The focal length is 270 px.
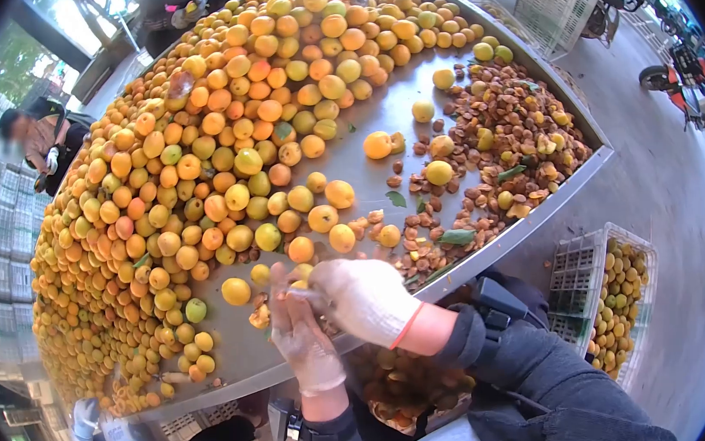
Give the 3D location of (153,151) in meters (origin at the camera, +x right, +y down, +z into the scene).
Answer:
(-0.359, -0.129, 0.367)

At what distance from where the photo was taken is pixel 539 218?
13.49 inches

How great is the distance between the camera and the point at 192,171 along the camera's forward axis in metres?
0.400

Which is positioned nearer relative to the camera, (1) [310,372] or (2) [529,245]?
(1) [310,372]

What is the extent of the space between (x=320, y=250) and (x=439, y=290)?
20.0 cm

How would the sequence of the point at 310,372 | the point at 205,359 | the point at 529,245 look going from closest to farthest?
the point at 310,372
the point at 205,359
the point at 529,245

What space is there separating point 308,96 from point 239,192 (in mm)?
209

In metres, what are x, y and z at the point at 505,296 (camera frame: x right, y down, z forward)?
(0.173, 0.084, 0.253)

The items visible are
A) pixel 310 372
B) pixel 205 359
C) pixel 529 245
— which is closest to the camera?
pixel 310 372

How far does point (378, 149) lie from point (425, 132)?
0.101 metres

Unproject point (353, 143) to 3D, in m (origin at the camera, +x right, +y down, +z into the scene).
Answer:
(0.002, -0.141, 0.470)

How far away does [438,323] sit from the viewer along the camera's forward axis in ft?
0.822

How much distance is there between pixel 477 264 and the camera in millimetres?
343

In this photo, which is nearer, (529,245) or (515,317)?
(515,317)

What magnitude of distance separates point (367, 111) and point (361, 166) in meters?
0.128

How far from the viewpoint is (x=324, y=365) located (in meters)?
0.247

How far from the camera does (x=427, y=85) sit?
0.516 metres

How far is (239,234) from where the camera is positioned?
1.370 ft

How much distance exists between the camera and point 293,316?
0.859ft

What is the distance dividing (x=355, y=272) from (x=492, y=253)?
0.706 feet

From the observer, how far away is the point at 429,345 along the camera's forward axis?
9.58 inches

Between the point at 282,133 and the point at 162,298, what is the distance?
383mm

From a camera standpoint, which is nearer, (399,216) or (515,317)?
(515,317)
